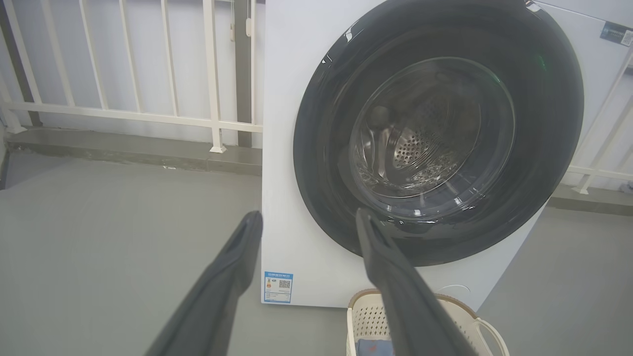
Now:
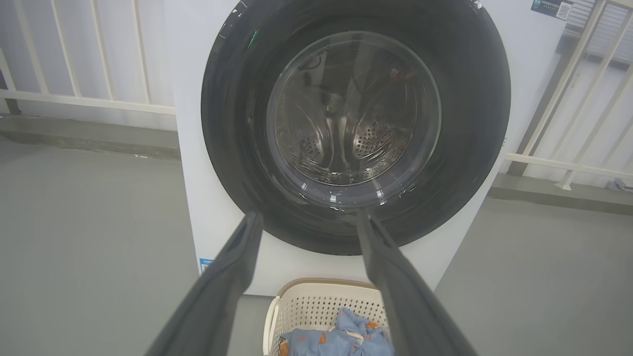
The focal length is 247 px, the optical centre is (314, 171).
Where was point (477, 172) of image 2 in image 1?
[547, 184]
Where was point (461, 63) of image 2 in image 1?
[541, 85]
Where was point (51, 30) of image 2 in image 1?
[81, 42]
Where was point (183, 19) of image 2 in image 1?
[286, 42]
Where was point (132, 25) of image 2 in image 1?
[165, 38]
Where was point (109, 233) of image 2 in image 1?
[154, 247]
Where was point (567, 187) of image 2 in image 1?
[585, 191]
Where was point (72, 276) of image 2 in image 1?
[125, 293]
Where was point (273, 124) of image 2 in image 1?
[353, 141]
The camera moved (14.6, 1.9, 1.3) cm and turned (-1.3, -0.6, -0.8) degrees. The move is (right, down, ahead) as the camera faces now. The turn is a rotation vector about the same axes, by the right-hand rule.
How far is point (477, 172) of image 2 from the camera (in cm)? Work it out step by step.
In image 1: (547, 184)
Lens distortion: too large to triangulate
Depth: about 40.6 cm
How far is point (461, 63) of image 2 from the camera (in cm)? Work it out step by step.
In image 1: (541, 85)
Lens distortion: too large to triangulate
Depth: about 34.2 cm
